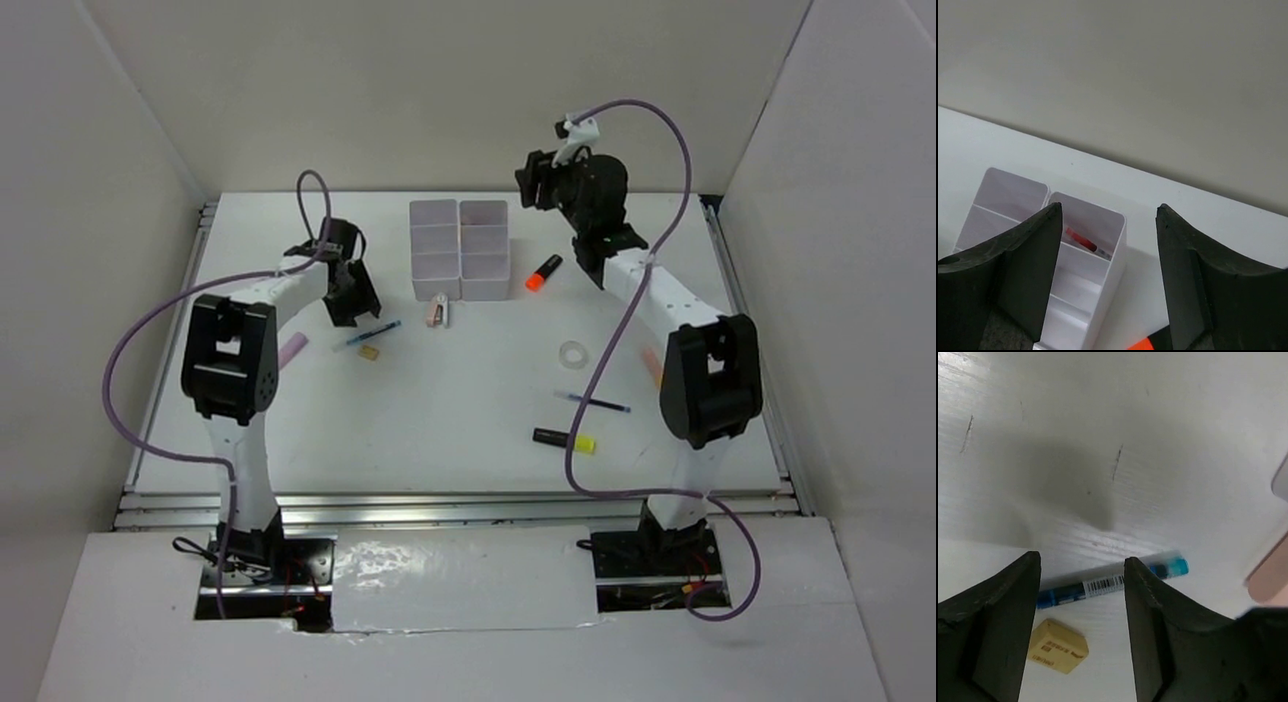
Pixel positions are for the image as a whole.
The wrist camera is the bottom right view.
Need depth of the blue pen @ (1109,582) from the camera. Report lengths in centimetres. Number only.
17.7

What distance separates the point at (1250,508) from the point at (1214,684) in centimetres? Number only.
14.9

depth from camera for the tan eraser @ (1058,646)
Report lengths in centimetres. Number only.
17.7

